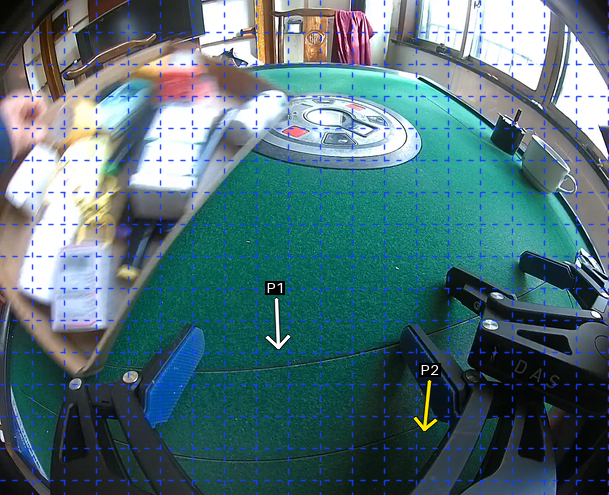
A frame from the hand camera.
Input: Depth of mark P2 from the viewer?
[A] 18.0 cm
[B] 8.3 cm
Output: B
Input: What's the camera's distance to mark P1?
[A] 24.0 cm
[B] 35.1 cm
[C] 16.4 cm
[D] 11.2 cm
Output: D
